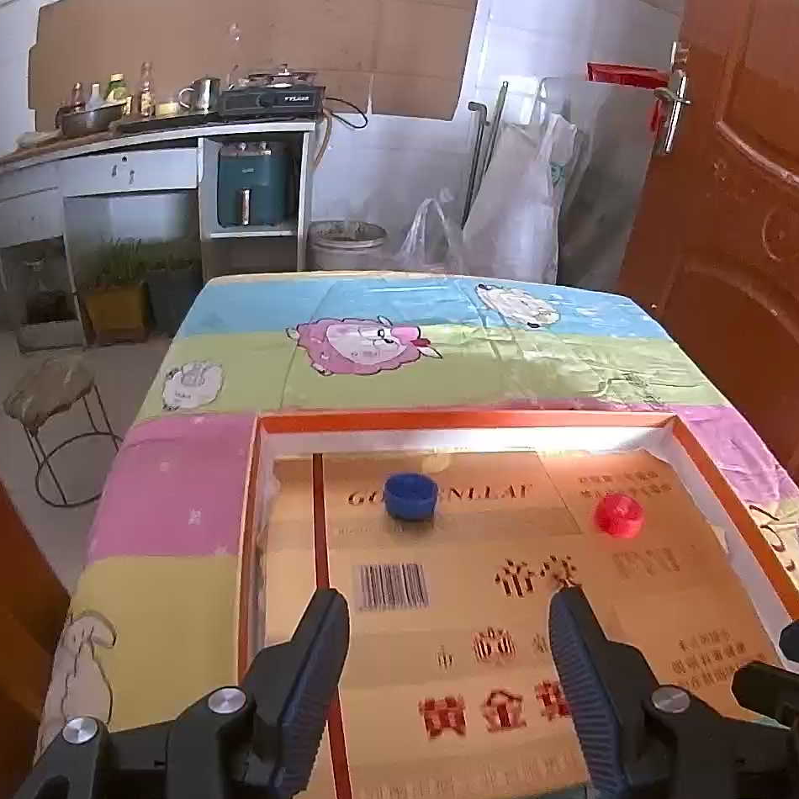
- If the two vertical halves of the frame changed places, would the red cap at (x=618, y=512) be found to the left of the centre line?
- Yes
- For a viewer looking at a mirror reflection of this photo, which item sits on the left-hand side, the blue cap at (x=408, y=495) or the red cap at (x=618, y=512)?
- The red cap
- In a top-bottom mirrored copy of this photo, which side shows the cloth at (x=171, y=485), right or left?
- Left
